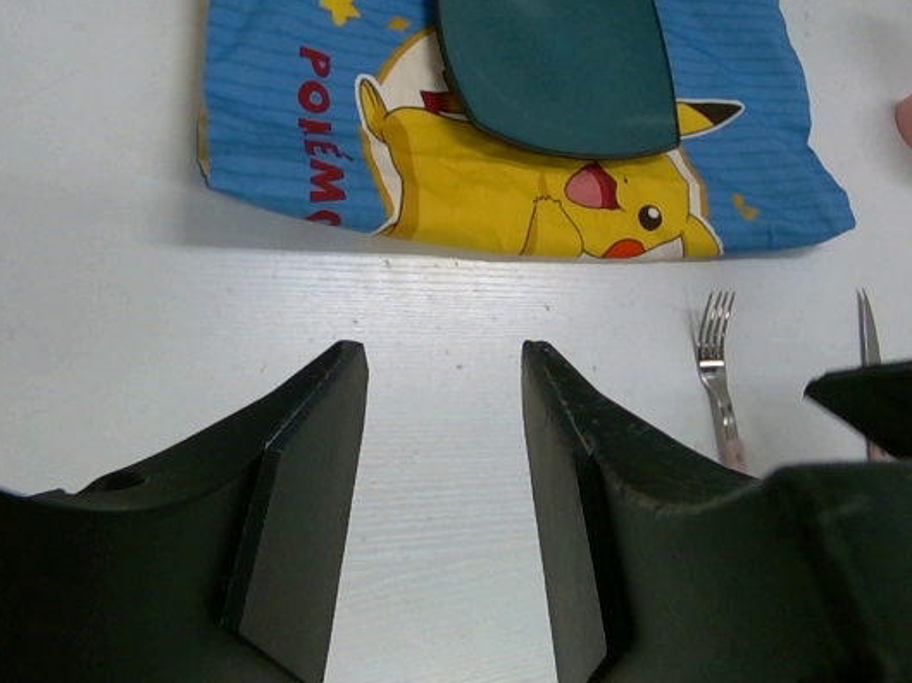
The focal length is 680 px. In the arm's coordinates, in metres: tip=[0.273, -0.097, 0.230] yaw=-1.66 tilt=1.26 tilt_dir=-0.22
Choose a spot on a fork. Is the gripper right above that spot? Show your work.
Fork: at (721, 302)
Going straight down, the gripper lands at: (288, 444)
Offset right in the picture ~ 0.295 m
Offset up in the picture ~ 0.110 m
Picture right, in the arm's axes = (cos(yaw), sin(yaw)) = (cos(-1.66), sin(-1.66)) = (-0.089, -0.996)
Picture up, in the arm's axes = (-sin(yaw), cos(yaw)) = (0.996, -0.089)
Move = offset right * picture right + offset up * picture up = 0.295 * (-0.089, -0.996) + 0.110 * (0.996, -0.089) = (0.083, -0.304) m
New position = tip + move = (0.273, -0.097) + (0.083, -0.304) = (0.356, -0.401) m
Length of the move = sqrt(0.083**2 + (-0.304)**2) = 0.315 m
Lined up (within 0.02 m)? 0.315 >= 0.02, so no
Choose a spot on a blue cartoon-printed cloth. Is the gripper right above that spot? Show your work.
Blue cartoon-printed cloth: at (333, 126)
Going straight down, the gripper lands at: (288, 444)
Offset right in the picture ~ 0.008 m
Offset up in the picture ~ 0.175 m
Picture right, in the arm's axes = (cos(yaw), sin(yaw)) = (cos(-1.66), sin(-1.66)) = (-0.089, -0.996)
Picture up, in the arm's axes = (-sin(yaw), cos(yaw)) = (0.996, -0.089)
Move = offset right * picture right + offset up * picture up = 0.008 * (-0.089, -0.996) + 0.175 * (0.996, -0.089) = (0.174, -0.024) m
New position = tip + move = (0.273, -0.097) + (0.174, -0.024) = (0.447, -0.121) m
Length of the move = sqrt(0.174**2 + (-0.024)**2) = 0.176 m
Lined up (within 0.02 m)? 0.176 >= 0.02, so no
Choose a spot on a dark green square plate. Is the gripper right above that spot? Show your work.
Dark green square plate: at (552, 40)
Going straight down, the gripper lands at: (288, 444)
Offset right in the picture ~ 0.150 m
Offset up in the picture ~ 0.272 m
Picture right, in the arm's axes = (cos(yaw), sin(yaw)) = (cos(-1.66), sin(-1.66)) = (-0.089, -0.996)
Picture up, in the arm's axes = (-sin(yaw), cos(yaw)) = (0.996, -0.089)
Move = offset right * picture right + offset up * picture up = 0.150 * (-0.089, -0.996) + 0.272 * (0.996, -0.089) = (0.258, -0.174) m
New position = tip + move = (0.273, -0.097) + (0.258, -0.174) = (0.531, -0.271) m
Length of the move = sqrt(0.258**2 + (-0.174)**2) = 0.311 m
Lined up (within 0.02 m)? 0.311 >= 0.02, so no
